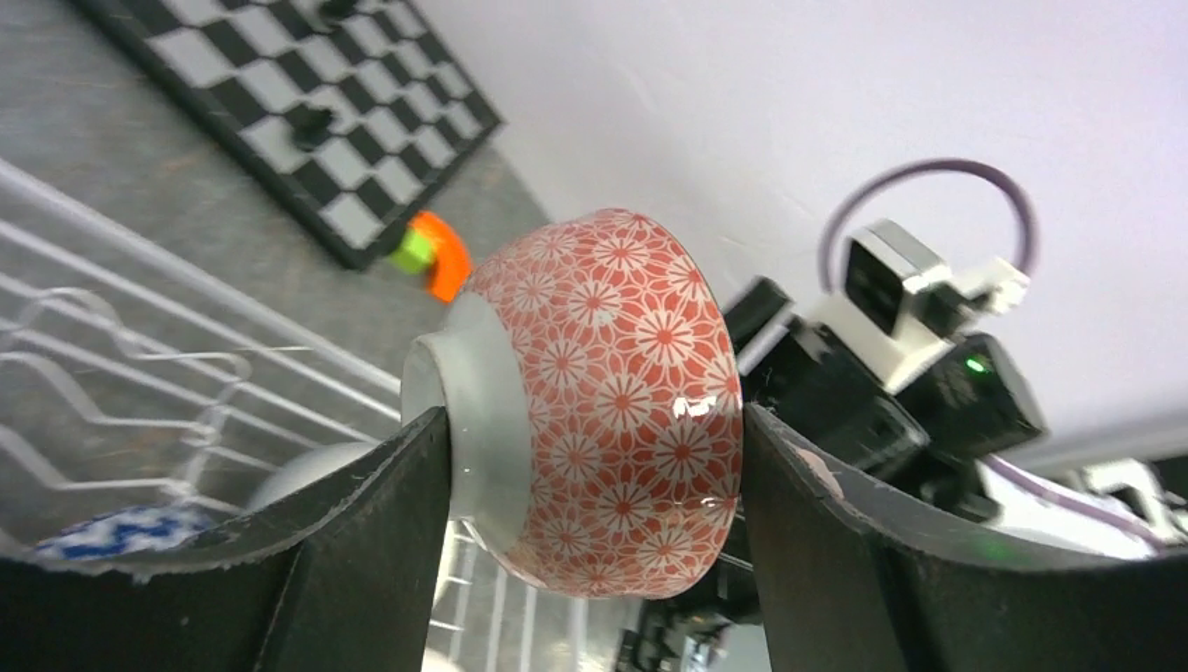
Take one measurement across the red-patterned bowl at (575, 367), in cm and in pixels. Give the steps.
Actual size ≈ 9.3 cm
Edge pixels: (506, 247), (672, 594)
Size in the image = √((672 − 506)² + (594 − 247)²) = 385 px
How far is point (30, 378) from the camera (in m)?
0.296
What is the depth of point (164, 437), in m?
0.332
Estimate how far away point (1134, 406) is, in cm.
72.1
